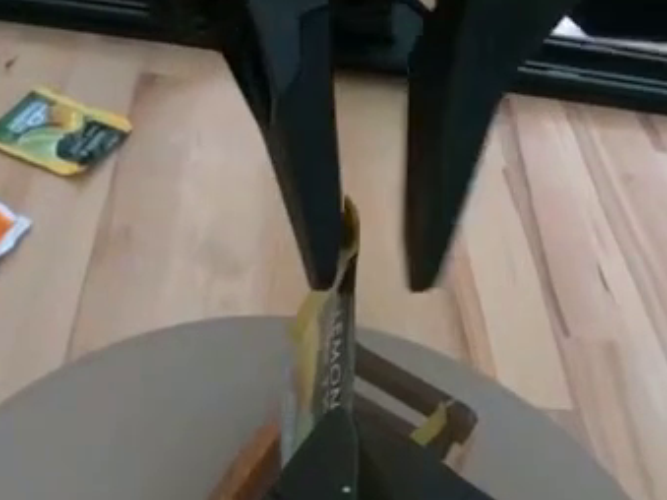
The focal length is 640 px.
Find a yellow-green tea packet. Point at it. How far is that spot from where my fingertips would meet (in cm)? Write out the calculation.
Where the fingertips would meet: at (353, 438), depth ~ 10.9 cm
Yellow-green tea packet: at (58, 132), depth ~ 41.3 cm
Forward = object depth - fingertip depth = 41.3 - 10.9 = 30.4 cm
Right of the fingertips ~ -16.2 cm
Down from the fingertips ~ -14.6 cm
Straight-line distance = sqrt(forward**2 + right**2 + down**2) = sqrt(30.4**2 + (-16.2)**2 + (-14.6)**2) = 37.4 cm
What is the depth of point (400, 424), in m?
0.274
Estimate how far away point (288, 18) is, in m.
0.119
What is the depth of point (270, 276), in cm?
37.3
